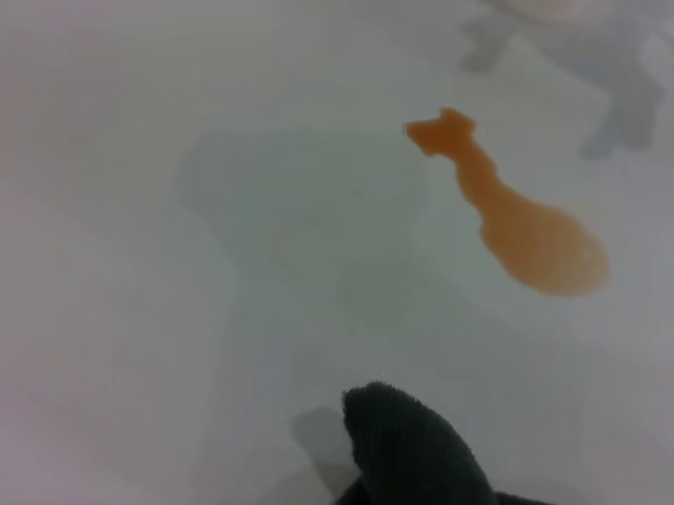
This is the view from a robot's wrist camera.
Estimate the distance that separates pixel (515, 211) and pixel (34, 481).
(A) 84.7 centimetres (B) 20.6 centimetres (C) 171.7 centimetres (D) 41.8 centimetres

B

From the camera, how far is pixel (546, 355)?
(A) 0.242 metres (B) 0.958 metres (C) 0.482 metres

A

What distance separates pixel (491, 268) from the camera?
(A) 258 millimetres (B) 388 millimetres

A

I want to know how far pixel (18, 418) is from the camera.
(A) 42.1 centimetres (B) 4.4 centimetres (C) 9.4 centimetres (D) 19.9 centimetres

D

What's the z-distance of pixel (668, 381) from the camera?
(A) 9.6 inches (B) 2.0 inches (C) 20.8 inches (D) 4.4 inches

A

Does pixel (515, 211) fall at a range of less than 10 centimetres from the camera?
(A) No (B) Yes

A

